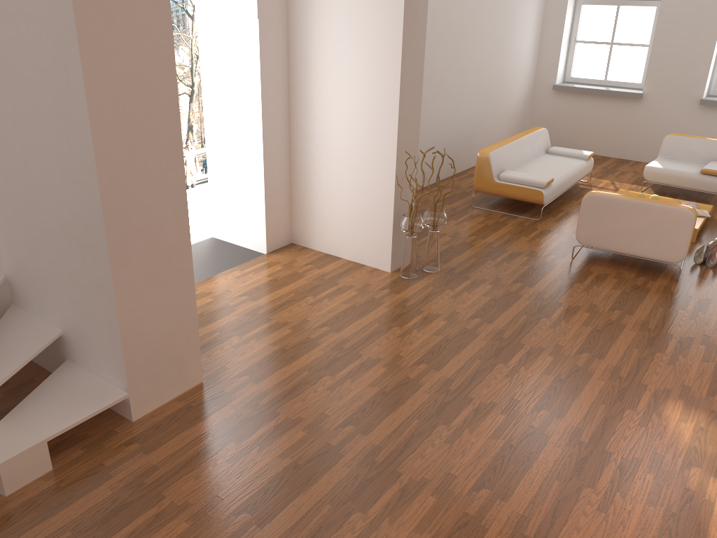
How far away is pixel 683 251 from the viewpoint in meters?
5.19

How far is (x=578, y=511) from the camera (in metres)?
2.88

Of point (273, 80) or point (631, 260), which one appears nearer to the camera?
point (273, 80)

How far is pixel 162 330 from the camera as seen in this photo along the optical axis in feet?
11.2

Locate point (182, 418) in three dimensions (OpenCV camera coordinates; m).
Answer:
(-0.97, 0.83, 3.43)

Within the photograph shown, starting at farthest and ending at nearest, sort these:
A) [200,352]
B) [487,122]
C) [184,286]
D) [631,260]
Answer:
[487,122], [631,260], [200,352], [184,286]

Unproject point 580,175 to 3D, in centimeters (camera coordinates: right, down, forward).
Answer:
(275, -116, 769)

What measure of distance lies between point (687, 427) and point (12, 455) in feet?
11.5

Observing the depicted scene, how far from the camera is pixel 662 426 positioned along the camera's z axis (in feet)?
11.4

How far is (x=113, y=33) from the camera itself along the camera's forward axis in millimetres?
2734

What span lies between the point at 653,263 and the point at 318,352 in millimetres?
3417

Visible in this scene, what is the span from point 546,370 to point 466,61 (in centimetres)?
514

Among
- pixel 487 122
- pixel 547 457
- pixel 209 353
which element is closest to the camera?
pixel 547 457

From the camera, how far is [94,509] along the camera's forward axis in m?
2.81

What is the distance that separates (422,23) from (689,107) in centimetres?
590

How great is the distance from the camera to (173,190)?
3225 millimetres

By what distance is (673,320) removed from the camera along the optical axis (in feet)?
15.3

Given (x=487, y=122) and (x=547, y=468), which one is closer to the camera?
(x=547, y=468)

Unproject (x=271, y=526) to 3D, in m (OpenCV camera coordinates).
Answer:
(-0.39, 1.14, 2.75)

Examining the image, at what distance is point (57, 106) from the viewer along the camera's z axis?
2861 millimetres

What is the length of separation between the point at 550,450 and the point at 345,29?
3428 mm

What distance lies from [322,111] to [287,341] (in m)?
2.09

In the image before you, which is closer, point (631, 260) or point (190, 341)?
point (190, 341)
